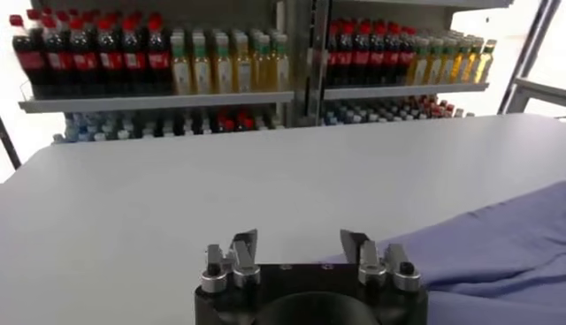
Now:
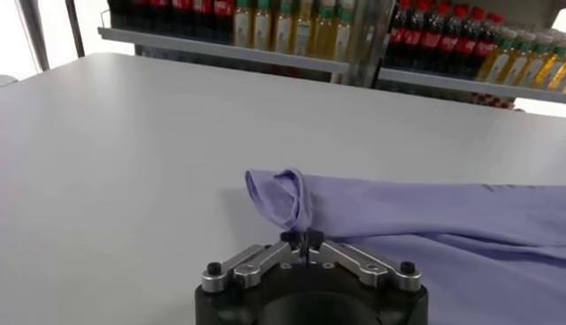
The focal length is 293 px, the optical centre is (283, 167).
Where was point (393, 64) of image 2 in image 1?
[334, 84]
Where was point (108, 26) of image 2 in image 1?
[31, 99]
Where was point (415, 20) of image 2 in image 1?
[344, 43]
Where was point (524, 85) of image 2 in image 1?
[444, 82]
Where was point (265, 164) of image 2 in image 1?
[276, 249]
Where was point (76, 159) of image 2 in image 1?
[79, 309]
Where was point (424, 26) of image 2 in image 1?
[353, 47]
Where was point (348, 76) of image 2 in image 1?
[294, 103]
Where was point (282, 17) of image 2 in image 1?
[221, 59]
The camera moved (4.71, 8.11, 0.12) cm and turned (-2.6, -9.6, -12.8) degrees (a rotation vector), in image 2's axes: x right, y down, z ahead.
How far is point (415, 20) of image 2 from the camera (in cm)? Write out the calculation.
Match in image 1: (344, 43)
Lens distortion: small
With the camera's turn undone = (344, 43) rotated by (2.6, 9.6, 12.8) degrees = (429, 43)
Parallax in y = 43 - 20 = 23 px
Pixels from centre = 43 - 167 = -124 px
Depth = (focal length * move down - pixels from centre * move ahead) / parallax = (293 * 8.11 - (-124) * 0.12) / 23 = (2376.23 - (-14.88)) / 23 = 2391.11 / 23 = 104.0 cm
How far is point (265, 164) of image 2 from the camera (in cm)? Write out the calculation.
Match in image 1: (276, 249)
Lens distortion: small
With the camera's turn undone = (276, 249) rotated by (2.6, 9.6, 12.8) degrees = (308, 237)
Parallax in y = 237 - 164 = 73 px
Pixels from centre = 237 - 167 = 70 px
Depth = (focal length * move down - pixels from centre * move ahead) / parallax = (293 * 8.11 - 70 * 0.12) / 73 = (2376.23 - 8.4) / 73 = 2367.83 / 73 = 32.4 cm
